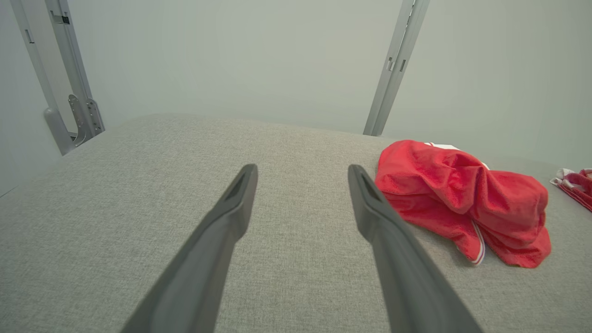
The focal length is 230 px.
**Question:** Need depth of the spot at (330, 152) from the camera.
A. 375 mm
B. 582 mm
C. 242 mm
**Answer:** A.

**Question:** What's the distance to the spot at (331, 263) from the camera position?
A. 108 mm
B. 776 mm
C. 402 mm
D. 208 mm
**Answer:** D.

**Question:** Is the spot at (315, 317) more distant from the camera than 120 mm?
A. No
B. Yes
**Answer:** B.

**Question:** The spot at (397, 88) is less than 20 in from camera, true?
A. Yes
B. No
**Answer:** B.

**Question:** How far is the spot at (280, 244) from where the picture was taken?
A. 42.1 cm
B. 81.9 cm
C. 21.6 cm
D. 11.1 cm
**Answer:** C.

